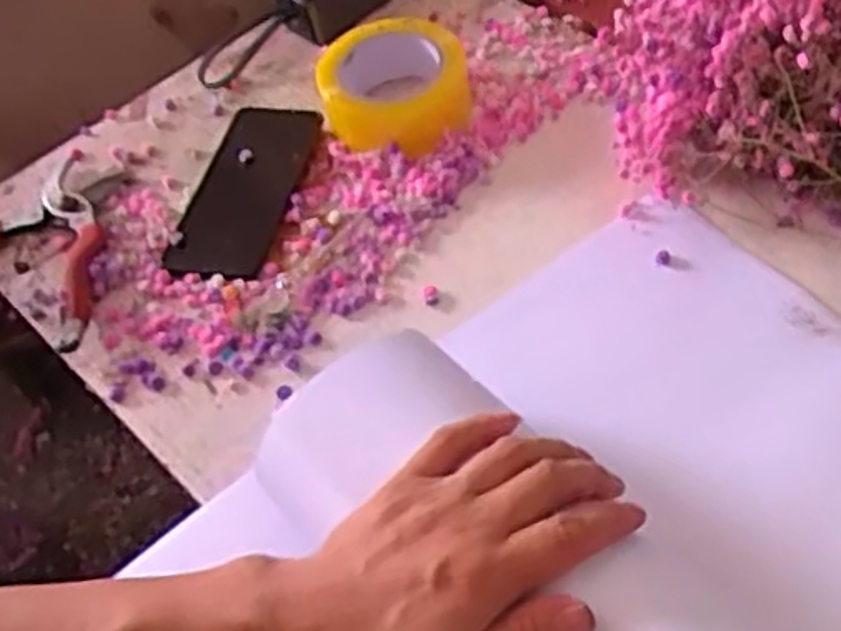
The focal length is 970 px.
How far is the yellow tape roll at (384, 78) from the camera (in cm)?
75.5
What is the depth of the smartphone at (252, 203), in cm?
72.6
